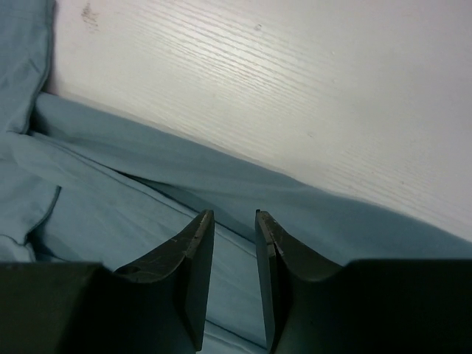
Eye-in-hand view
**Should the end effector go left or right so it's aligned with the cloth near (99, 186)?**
left

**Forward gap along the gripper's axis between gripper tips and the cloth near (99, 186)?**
I'd say 0.064 m.

